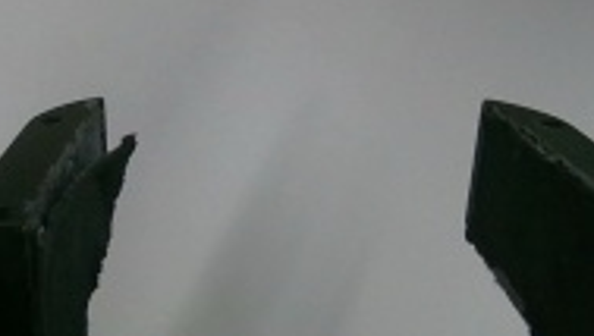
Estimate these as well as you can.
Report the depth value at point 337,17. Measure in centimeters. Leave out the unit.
25
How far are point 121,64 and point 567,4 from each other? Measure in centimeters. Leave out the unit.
17
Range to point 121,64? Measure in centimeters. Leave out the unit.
23
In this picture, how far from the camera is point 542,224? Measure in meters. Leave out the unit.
0.09
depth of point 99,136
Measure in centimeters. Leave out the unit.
10
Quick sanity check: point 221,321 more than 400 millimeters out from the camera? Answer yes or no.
no
